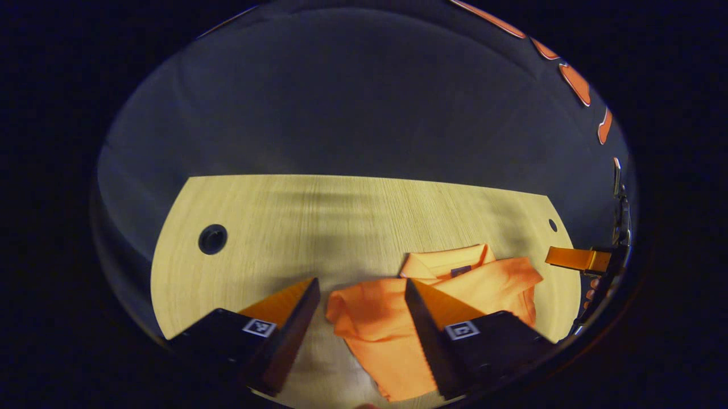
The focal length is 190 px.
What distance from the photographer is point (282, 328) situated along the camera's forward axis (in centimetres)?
6.4

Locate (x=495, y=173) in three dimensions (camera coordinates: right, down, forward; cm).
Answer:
(29.4, -8.9, 32.0)

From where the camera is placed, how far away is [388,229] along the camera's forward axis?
0.288m

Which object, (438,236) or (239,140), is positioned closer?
(239,140)

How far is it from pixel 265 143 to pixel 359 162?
16.1 cm

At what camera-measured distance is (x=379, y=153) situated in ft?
0.921

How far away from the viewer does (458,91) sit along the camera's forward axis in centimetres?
16.2

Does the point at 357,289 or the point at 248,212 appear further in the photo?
the point at 248,212

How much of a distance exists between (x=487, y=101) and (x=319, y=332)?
1.385ft

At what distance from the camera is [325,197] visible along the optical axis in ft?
1.019

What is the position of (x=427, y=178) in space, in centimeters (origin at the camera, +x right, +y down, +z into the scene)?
(12.9, -7.0, 34.4)

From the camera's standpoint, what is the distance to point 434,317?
78mm

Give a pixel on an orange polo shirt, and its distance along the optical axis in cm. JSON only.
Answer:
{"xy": [392, 324], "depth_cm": 17.1}

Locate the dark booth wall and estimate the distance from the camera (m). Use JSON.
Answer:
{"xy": [364, 102], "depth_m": 0.190}

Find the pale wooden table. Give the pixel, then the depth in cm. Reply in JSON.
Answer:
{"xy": [318, 221], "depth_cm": 28.3}

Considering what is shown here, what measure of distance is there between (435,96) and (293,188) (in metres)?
0.285

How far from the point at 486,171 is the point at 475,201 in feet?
0.262

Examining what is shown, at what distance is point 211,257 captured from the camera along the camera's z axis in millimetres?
214

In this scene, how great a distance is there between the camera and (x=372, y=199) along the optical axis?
1.047ft

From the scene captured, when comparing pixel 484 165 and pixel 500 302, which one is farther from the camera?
pixel 484 165
